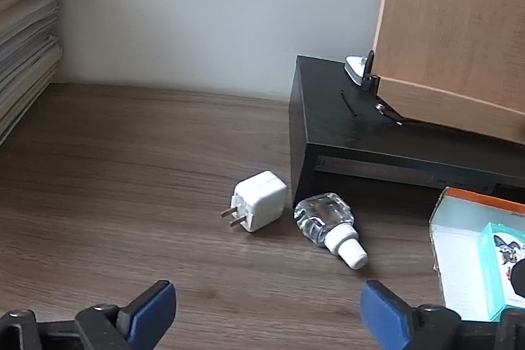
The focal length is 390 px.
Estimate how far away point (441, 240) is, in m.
0.357
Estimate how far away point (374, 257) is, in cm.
33.6
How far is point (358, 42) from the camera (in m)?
0.465
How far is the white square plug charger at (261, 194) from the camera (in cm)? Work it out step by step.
True span ≈ 5.4 cm
Opposite edges: (244, 229), (272, 173)
Span in the image = √((272 − 244)² + (229 − 173)²) = 63 px
Distance = focal length × true span ÷ span in the image = 390 × 5.4 ÷ 63 = 33.4 cm
